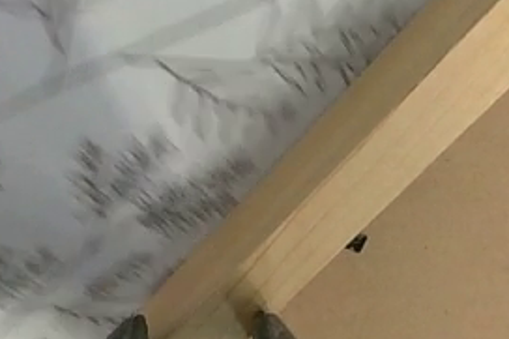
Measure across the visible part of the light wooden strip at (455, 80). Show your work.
Actual size ≈ 2.0 cm
Edge pixels: (406, 29), (484, 109)
Apparent size = √((484 − 406)² + (109 − 29)²) = 112 px
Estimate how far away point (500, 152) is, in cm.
14.8
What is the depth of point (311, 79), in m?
0.14
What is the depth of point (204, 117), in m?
0.14
